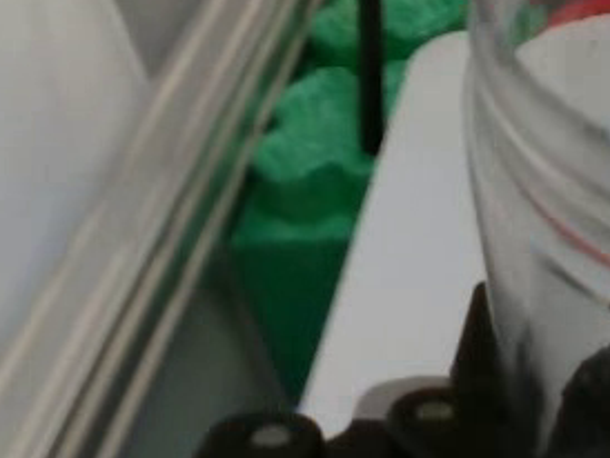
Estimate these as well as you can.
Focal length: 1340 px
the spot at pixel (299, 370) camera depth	96.3 centimeters
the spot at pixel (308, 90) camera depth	92.4 centimeters
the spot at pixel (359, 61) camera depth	82.4 centimeters
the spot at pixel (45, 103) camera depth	82.6 centimeters
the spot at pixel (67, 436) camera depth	67.9 centimeters
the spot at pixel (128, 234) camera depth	77.7 centimeters
